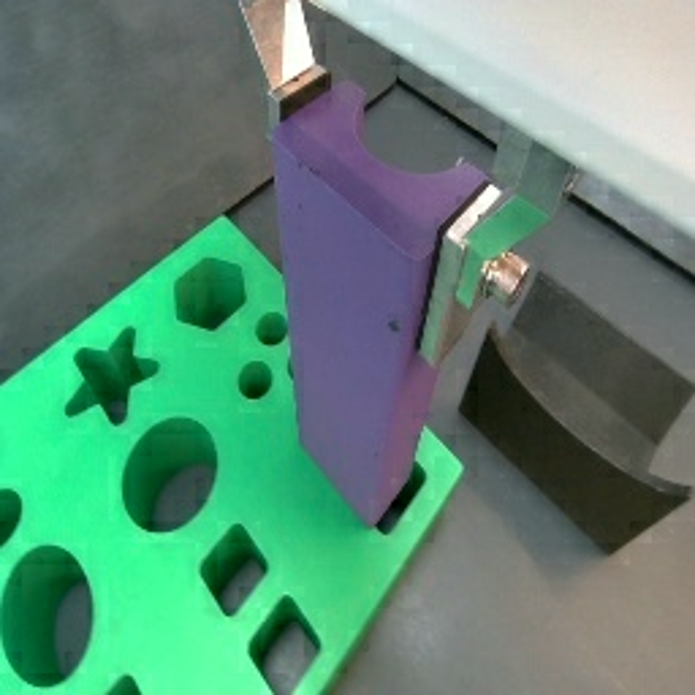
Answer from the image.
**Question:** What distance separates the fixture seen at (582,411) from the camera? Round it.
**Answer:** 0.31 m

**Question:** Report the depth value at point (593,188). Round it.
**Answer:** 0.42 m

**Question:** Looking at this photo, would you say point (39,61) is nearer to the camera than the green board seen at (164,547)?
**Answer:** nope

